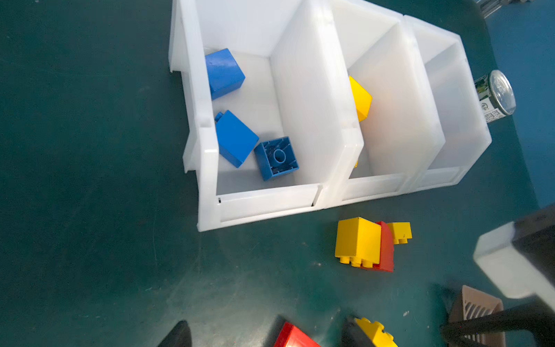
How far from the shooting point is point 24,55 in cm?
16.5

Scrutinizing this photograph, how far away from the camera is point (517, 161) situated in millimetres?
522

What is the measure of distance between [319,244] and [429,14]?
49.9 centimetres

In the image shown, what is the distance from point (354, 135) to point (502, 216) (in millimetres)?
438

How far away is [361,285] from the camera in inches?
10.12

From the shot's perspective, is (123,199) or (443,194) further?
(443,194)

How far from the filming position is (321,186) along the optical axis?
207 millimetres

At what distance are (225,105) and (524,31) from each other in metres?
0.736

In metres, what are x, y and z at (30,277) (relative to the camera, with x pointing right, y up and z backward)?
(-0.158, -0.061, -0.137)

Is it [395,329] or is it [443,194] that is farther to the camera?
[443,194]

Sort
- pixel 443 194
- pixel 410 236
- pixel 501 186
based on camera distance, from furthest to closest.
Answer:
pixel 501 186, pixel 443 194, pixel 410 236

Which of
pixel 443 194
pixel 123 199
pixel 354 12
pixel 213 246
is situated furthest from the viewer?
pixel 443 194

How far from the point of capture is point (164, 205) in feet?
0.601

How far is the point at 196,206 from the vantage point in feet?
0.640

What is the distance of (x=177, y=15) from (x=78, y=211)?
14.4 centimetres

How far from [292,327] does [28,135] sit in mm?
243

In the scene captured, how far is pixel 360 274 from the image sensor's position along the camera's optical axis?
26.0cm

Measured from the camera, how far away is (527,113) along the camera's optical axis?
1.831ft

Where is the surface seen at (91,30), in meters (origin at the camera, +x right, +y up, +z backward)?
(-0.153, 0.109, -0.191)

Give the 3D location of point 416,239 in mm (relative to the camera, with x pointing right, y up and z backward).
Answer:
(184, -84, -317)

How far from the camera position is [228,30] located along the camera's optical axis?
0.742ft

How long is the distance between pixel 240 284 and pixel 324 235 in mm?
101

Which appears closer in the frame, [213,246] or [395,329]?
[213,246]
